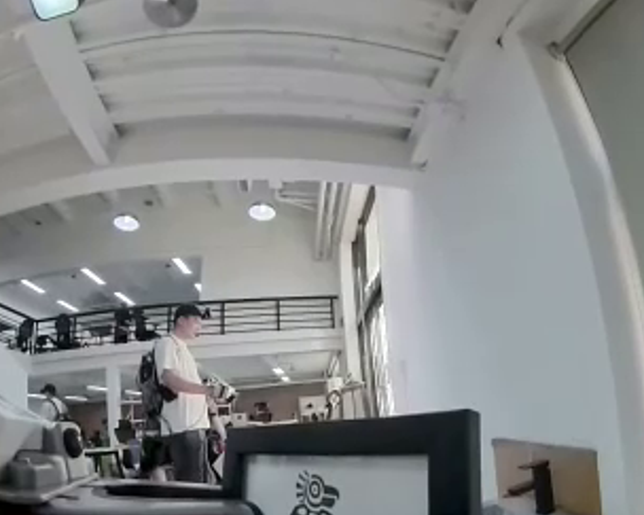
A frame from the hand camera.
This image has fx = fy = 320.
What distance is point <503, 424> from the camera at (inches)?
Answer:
about 40.9 in
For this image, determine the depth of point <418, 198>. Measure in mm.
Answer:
about 2400 mm
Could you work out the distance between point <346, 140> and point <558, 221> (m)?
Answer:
about 1.653 m
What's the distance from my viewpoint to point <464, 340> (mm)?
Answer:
about 1480 mm
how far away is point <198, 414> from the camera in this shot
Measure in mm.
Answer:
about 2120 mm
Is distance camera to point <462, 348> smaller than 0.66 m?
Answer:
no
